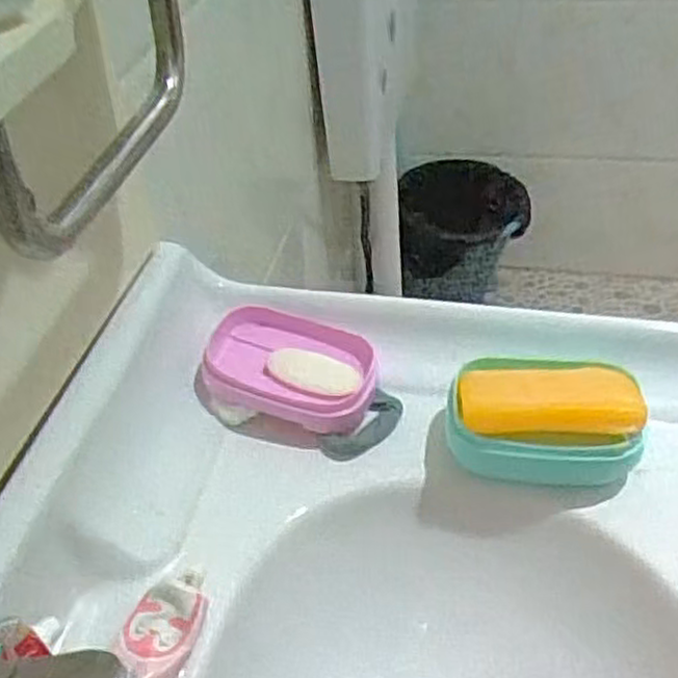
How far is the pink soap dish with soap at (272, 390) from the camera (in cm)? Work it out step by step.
Endpoints: (205, 346), (373, 396)
Actual span: about 12.4 cm
Apparent span = sqrt((373 - 205)^2 + (396 - 346)^2) = 175 px
Focal length: about 760 px
Distance from the camera = focal length * actual span / apparent span = 760 * 12.4 / 175 = 53.9 cm
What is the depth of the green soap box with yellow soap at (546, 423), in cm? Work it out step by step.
Endpoints: (445, 414), (647, 425)
Actual span: about 13.1 cm
Apparent span = sqrt((647 - 445)^2 + (425 - 414)^2) = 202 px
Distance from the camera = focal length * actual span / apparent span = 760 * 13.1 / 202 = 49.3 cm
